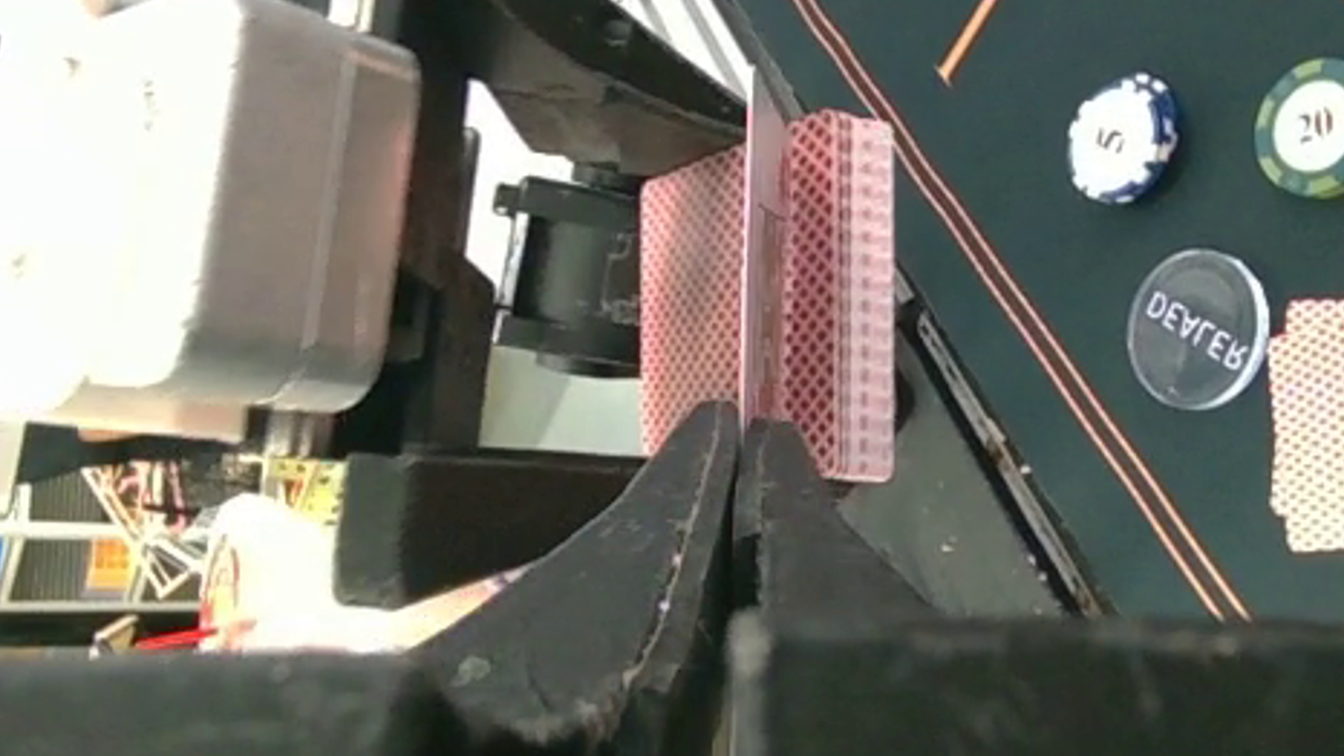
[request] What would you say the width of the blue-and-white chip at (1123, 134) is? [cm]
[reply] 4 centimeters
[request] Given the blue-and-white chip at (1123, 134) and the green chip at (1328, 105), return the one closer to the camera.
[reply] the green chip
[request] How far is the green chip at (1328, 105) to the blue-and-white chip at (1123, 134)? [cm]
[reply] 7 centimeters
